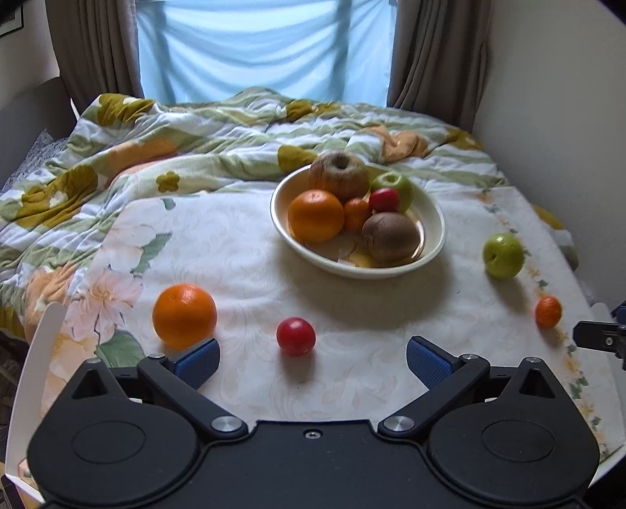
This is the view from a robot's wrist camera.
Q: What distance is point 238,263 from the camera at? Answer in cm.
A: 29.9 centimetres.
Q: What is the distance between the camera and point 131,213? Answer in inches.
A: 13.7 inches.
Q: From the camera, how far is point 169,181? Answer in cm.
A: 66.4 centimetres.
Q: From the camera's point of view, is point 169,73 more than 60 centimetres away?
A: Yes.
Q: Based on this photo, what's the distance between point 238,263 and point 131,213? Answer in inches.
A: 7.8 inches.
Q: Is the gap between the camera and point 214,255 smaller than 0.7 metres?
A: Yes.
